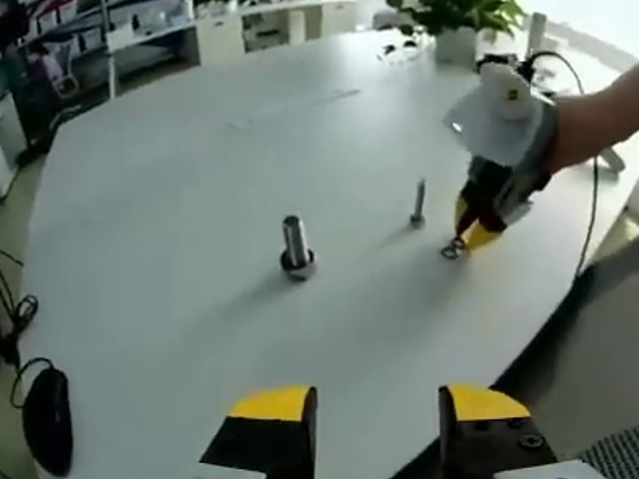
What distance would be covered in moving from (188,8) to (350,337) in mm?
3475

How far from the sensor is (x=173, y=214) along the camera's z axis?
44.2cm

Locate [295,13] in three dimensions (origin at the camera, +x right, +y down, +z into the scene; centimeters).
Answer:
(-34.6, -237.7, 307.6)

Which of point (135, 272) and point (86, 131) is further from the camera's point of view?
point (86, 131)

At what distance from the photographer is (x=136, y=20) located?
12.536 ft

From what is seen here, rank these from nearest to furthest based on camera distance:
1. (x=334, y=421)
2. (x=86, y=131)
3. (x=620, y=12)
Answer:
(x=334, y=421)
(x=86, y=131)
(x=620, y=12)

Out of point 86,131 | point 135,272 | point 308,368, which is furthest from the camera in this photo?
point 86,131

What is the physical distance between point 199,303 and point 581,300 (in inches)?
16.06

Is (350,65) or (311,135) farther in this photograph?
(350,65)

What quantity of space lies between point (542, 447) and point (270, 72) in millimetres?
984

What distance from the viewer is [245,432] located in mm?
83

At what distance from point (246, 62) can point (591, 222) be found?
3.363 ft

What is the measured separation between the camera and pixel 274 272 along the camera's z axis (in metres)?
0.356

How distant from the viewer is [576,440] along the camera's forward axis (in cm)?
18.9

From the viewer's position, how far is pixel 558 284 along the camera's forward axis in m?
0.307

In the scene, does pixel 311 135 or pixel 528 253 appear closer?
pixel 528 253

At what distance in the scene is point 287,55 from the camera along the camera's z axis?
39.16 inches

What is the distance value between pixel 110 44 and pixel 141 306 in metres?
2.758

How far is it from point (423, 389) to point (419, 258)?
0.147 meters

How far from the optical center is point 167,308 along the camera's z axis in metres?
0.333

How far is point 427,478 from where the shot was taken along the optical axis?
0.207 metres

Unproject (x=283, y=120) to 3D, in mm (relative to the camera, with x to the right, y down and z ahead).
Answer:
(-71, -222, 618)

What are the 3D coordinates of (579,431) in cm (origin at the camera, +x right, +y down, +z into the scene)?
(21.3, 16.8, 19.4)
